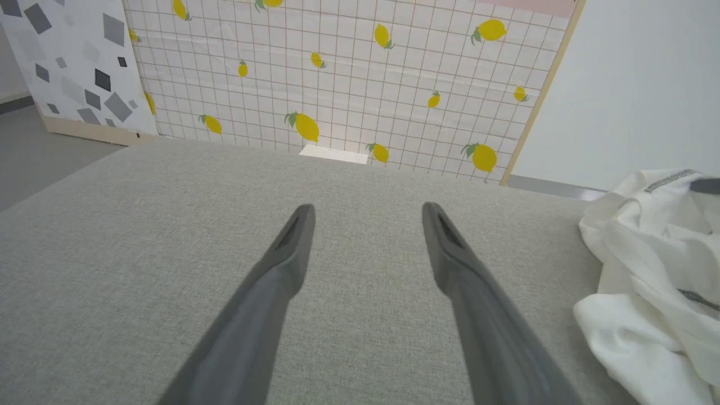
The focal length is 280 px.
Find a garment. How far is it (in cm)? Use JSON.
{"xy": [648, 321], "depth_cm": 18.8}
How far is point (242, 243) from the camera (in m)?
0.260
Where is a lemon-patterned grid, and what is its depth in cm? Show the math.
Location: (386, 68)
Edge pixels: (137, 42), (537, 99)
Span in the image = sqrt((537 - 137)^2 + (99 - 42)^2) = 404 px
Actual span: about 123.8 cm
Distance from the camera = focal length * actual span / span in the image = 280 * 123.8 / 404 = 85.8 cm
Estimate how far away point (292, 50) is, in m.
0.817
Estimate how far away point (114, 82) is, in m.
0.941
